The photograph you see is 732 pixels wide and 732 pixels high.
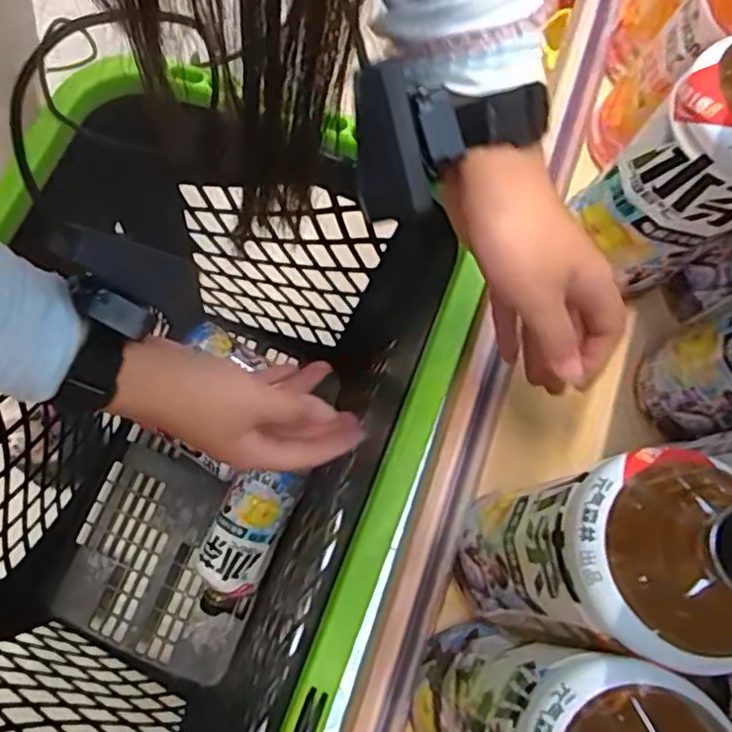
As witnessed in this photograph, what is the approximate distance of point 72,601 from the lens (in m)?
0.796

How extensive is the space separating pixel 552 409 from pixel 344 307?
0.348 m

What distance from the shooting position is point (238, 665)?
2.631 feet

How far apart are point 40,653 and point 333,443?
1.681 feet

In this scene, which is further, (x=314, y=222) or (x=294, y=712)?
(x=314, y=222)

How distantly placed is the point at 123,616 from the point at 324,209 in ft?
1.989

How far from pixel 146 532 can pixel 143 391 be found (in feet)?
2.053

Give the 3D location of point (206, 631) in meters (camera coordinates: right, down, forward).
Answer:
(-0.208, 0.340, 0.809)

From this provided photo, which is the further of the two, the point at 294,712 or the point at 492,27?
the point at 294,712

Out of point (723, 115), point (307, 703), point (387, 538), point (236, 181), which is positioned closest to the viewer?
point (723, 115)

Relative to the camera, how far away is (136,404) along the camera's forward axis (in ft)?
0.999

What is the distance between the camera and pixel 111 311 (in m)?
0.288

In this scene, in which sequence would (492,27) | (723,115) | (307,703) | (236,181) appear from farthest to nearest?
(236,181) > (307,703) > (723,115) > (492,27)

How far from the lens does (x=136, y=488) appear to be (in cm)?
86.3

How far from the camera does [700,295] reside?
0.488 m

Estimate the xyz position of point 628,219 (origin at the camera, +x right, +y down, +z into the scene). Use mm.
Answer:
(156, -91, 429)

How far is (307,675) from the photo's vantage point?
41.5 centimetres

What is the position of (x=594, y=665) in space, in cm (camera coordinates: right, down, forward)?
(8.2, 11.2, 26.2)

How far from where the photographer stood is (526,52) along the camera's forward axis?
0.296 meters

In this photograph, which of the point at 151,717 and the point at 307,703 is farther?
the point at 151,717

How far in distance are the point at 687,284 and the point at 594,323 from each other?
153mm

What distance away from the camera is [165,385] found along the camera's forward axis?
0.310 m

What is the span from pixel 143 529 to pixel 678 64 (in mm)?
772
